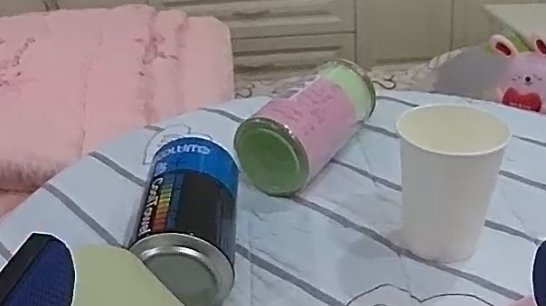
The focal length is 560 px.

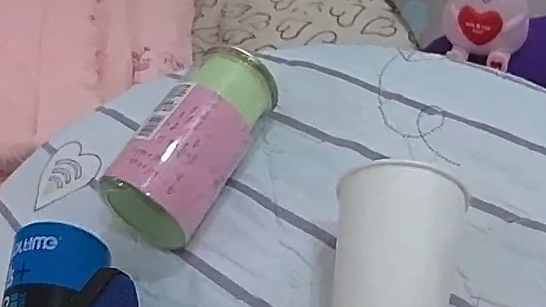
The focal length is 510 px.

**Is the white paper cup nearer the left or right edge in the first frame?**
right

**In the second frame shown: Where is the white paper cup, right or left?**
right

